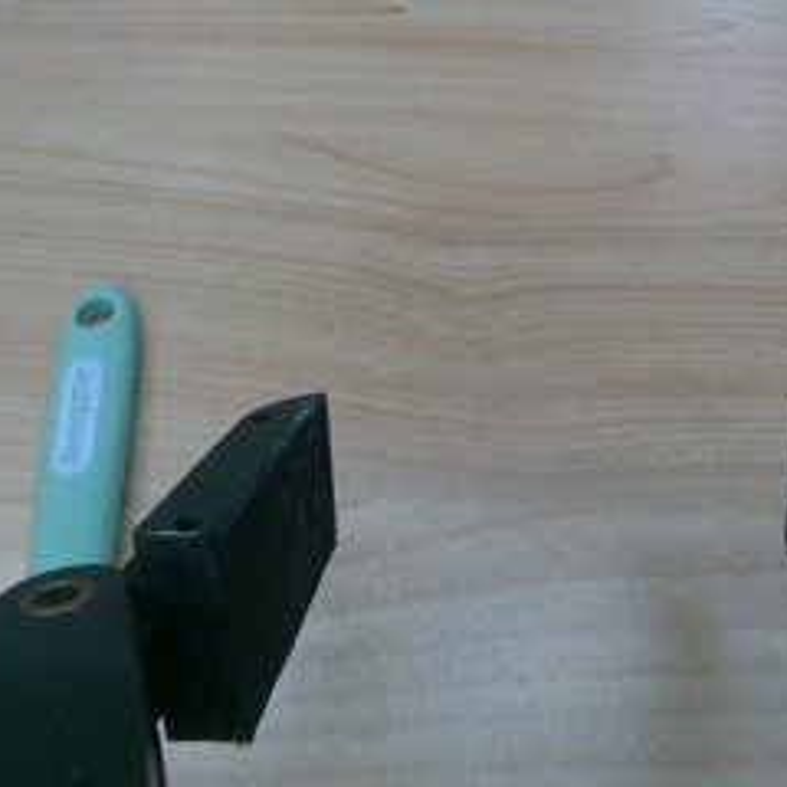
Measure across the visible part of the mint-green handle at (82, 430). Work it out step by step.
Real size ≈ 1.4 cm
Opposite edges: (45, 426), (126, 435)
Apparent size = √((126 - 45)² + (435 - 426)²) = 81 px
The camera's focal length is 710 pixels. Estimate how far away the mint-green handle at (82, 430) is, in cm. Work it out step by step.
Depth = focal length × real size / apparent size = 710 × 1.4 / 81 = 12.3 cm
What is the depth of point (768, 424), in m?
0.145
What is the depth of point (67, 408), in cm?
13.0
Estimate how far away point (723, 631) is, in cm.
12.5
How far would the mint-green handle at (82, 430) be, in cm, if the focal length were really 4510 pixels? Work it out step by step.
Depth = focal length × real size / apparent size = 4510 × 1.4 / 81 = 78.0 cm
